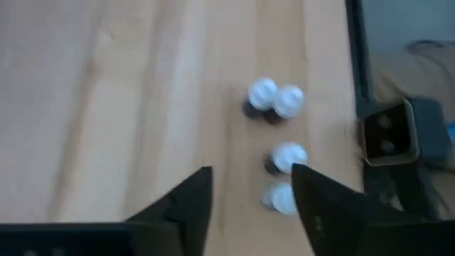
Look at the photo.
Give the along-axis distance from the fingertip plane to the white-capped bottle at pixel 258,103.
(a) 6 cm (b) 4 cm
Answer: a
How far should you strafe to line up with the white-capped bottle at pixel 258,103?
Answer: Right by 1 cm.
